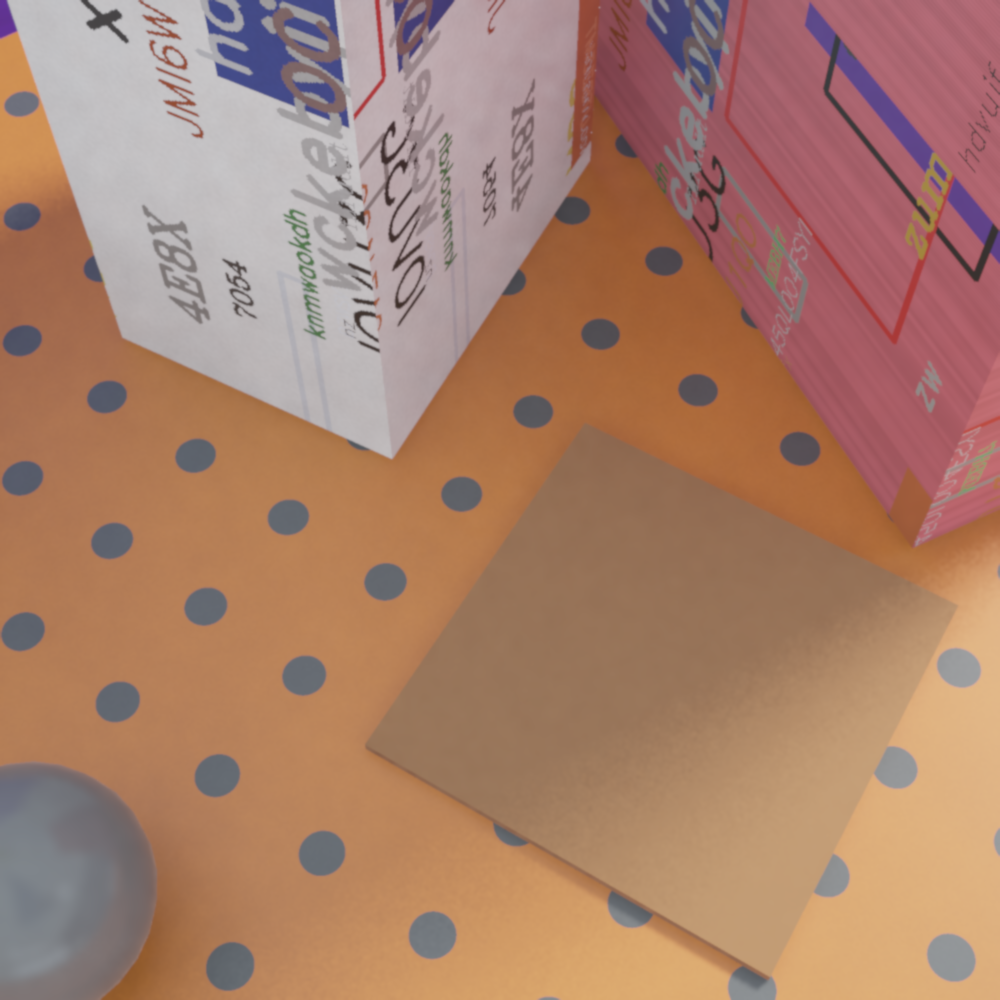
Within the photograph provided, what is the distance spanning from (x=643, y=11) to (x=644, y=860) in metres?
0.178

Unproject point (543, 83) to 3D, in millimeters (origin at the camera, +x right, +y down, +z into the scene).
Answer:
(9, -84, 325)

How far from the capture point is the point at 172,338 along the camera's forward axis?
1.115ft

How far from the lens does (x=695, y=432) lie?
339mm

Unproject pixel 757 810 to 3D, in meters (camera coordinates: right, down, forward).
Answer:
(0.047, 0.057, 0.294)

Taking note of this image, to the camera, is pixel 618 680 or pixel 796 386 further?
pixel 796 386

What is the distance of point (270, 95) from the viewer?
25.6 centimetres

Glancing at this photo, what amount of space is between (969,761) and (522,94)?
154mm

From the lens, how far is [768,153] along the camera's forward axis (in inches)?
12.42

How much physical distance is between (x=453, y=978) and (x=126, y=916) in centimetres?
5.9

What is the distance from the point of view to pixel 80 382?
13.62 inches

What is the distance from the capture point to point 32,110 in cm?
38.7

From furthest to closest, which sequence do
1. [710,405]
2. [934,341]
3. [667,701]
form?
[710,405], [667,701], [934,341]

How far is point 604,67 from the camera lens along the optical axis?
1.232ft

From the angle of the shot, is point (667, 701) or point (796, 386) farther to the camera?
point (796, 386)

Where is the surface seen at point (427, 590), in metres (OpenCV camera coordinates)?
(-0.014, 0.018, 0.320)

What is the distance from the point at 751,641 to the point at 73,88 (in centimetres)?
16.1

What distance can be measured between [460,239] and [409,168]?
0.040m

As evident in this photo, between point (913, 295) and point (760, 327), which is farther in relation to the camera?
point (760, 327)

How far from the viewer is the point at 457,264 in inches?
12.68

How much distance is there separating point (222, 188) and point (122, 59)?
0.028m

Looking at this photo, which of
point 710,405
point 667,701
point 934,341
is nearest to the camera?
point 934,341

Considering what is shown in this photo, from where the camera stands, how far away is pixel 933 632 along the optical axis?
31.2cm
